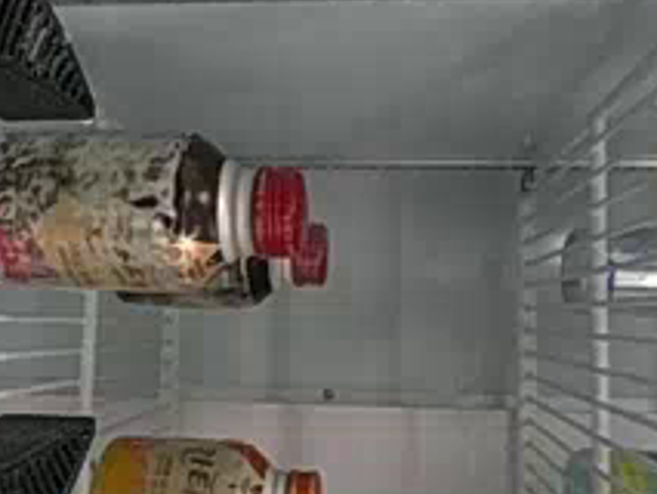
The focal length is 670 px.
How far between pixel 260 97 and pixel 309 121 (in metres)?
0.055

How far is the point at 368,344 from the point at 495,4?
0.332 metres

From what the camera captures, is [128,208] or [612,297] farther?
[612,297]

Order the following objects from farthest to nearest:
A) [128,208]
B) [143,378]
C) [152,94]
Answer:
[143,378]
[152,94]
[128,208]

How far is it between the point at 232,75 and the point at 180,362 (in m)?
0.287

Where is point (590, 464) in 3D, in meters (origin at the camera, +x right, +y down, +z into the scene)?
(0.142, 0.118, 0.359)

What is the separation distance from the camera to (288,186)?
268mm

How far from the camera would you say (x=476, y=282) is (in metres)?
0.540

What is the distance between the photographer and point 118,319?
1.696 feet

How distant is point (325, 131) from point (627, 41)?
20.0cm

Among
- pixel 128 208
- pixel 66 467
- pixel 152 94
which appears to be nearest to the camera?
pixel 66 467

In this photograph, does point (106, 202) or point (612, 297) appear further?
point (612, 297)

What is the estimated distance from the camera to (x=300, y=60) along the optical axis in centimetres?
32.7

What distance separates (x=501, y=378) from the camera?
53.4cm

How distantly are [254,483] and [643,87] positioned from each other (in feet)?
0.970

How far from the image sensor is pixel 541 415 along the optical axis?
494 millimetres

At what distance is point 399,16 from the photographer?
27.5cm

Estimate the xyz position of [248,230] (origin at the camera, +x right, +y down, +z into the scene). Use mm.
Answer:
(-32, -7, 266)

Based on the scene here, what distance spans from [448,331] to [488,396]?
60 millimetres

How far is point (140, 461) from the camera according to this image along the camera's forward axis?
377 millimetres

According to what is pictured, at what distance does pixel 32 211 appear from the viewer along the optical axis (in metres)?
0.256

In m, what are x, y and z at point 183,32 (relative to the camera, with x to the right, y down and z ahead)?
(-0.064, -0.094, 0.295)

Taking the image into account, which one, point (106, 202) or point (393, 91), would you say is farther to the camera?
point (393, 91)
